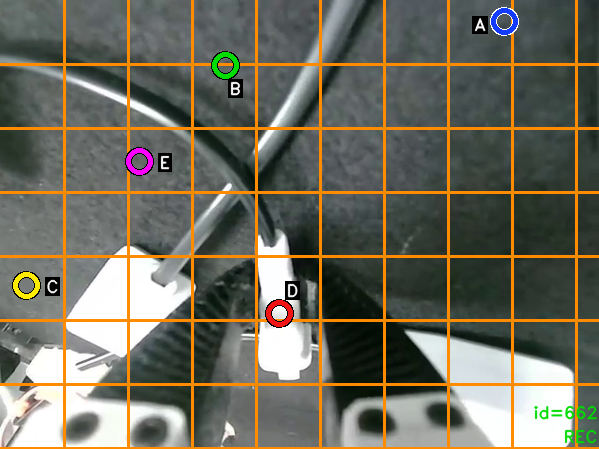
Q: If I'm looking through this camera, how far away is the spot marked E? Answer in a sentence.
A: The distance from the camera to the spot marked E is 10.9 centimeters.
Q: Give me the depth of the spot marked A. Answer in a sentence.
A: The distance between the lens and the spot marked A is 6.5 centimeters.
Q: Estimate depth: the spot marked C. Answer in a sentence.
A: Relative to the camera, the spot marked C sits at a depth of 19.0 centimeters.
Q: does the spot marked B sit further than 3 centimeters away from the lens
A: yep
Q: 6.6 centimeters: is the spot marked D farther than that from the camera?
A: yep
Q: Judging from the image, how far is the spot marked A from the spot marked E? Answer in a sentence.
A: The estimated distance from the spot marked E to the spot marked A is 8.6 centimeters.
